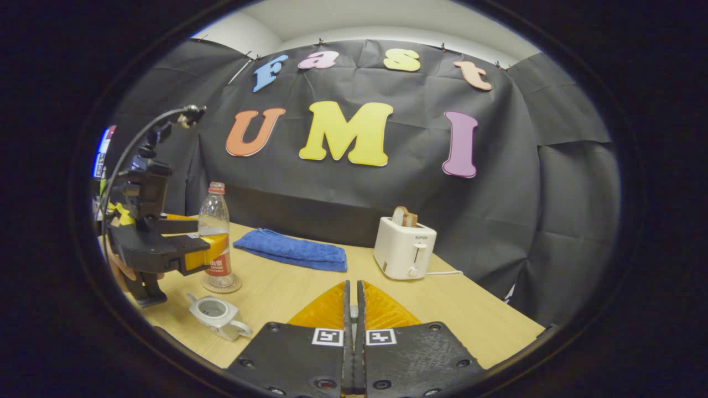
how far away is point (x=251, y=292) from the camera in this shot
25.8 cm.
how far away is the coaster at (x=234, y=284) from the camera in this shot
25.4 cm.
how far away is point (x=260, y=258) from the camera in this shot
41.8 cm.
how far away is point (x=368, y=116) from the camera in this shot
58.4 cm.
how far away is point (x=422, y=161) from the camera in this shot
55.1 cm.
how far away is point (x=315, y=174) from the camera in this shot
61.0 cm.
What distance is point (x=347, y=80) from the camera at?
60.6 cm.
